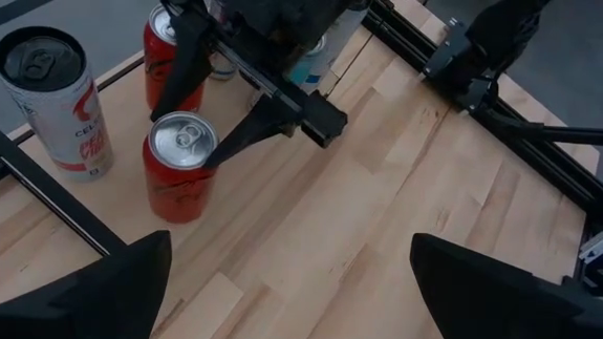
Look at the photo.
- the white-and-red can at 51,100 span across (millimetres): 58
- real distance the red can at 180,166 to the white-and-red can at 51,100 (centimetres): 9.8
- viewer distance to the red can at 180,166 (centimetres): 26.5
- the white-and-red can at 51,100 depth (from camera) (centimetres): 23.4
